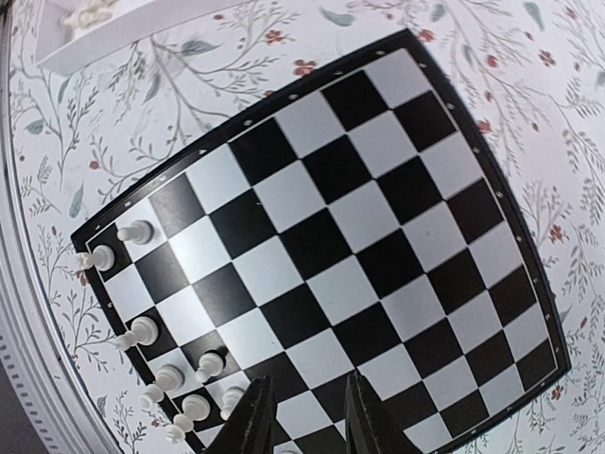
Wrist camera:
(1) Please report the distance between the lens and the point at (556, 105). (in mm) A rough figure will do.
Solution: It's 187 mm away.
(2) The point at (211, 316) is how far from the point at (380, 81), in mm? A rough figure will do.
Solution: I'd say 178 mm.
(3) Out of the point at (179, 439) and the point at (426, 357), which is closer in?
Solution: The point at (179, 439), by the look of it.
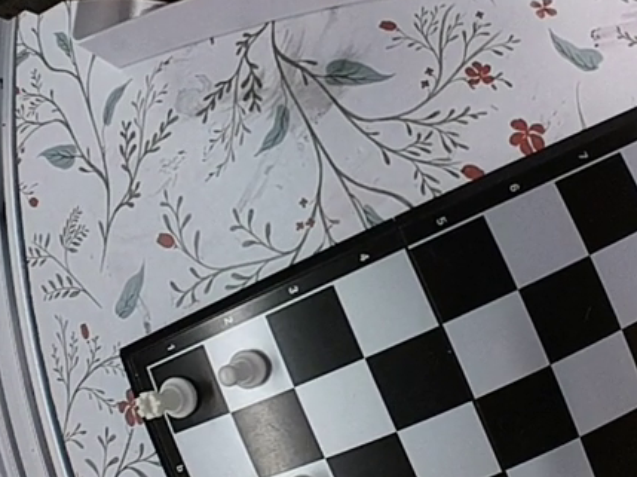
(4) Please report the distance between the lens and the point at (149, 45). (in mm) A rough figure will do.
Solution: It's 247 mm away.
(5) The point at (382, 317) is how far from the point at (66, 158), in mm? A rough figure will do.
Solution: I'd say 204 mm.
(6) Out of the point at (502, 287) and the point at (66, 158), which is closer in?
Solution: The point at (502, 287), by the look of it.
